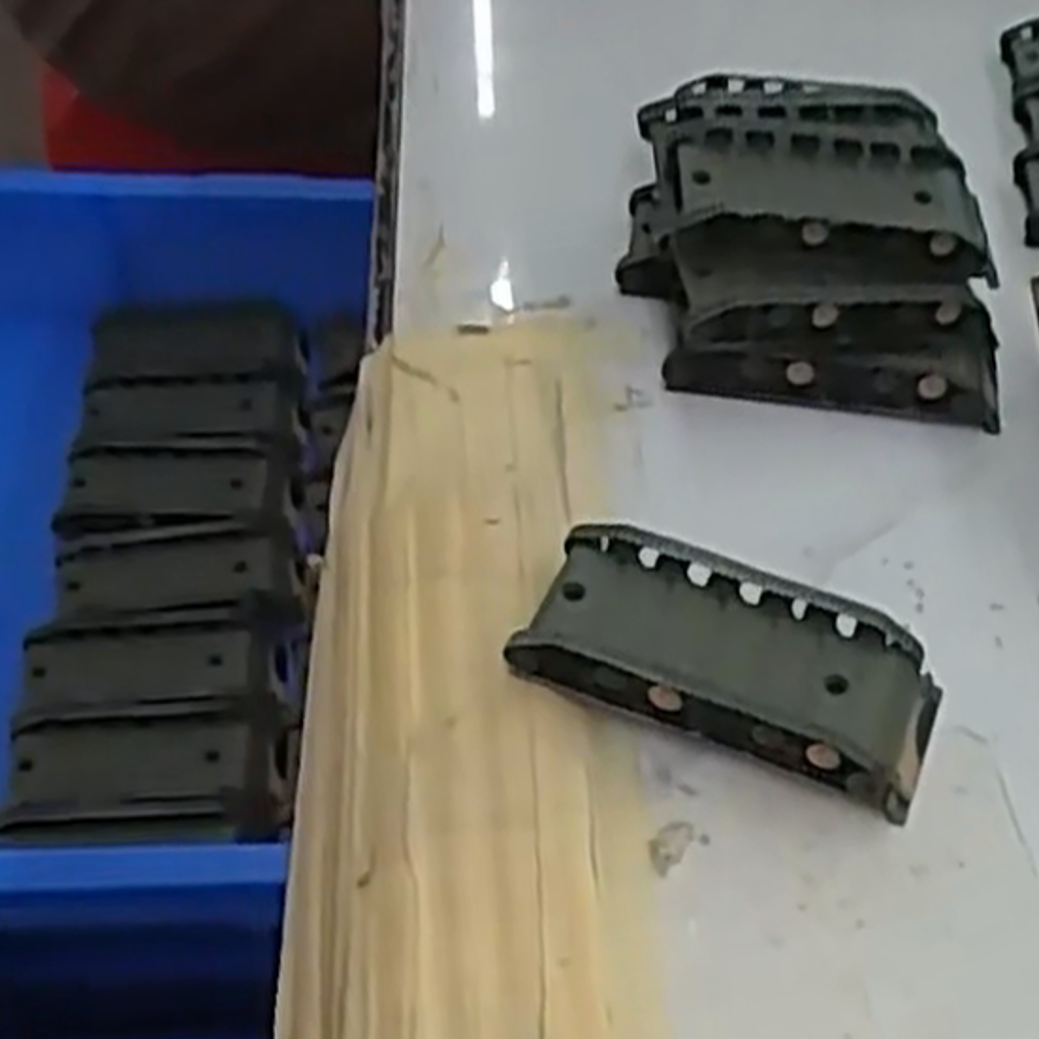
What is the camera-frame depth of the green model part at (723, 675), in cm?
33.5
